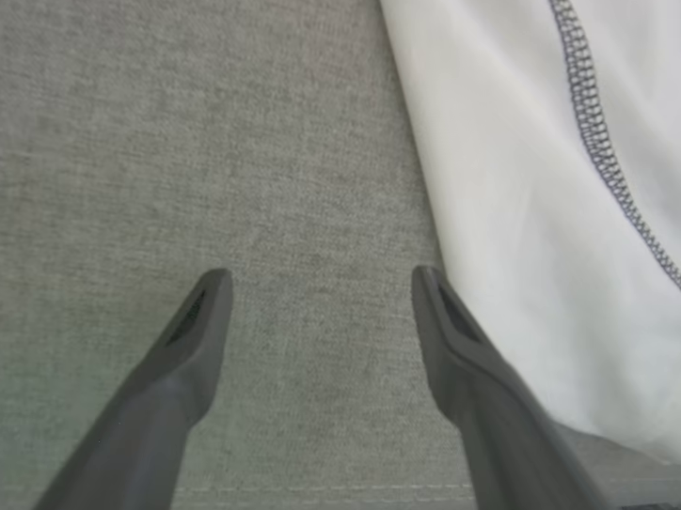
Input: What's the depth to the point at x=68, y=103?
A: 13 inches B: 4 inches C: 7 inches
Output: B
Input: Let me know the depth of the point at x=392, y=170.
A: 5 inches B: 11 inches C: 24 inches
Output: A
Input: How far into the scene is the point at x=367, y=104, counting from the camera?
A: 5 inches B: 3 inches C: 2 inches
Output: A
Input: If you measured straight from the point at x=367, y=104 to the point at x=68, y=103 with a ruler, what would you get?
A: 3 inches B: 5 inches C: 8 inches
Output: A
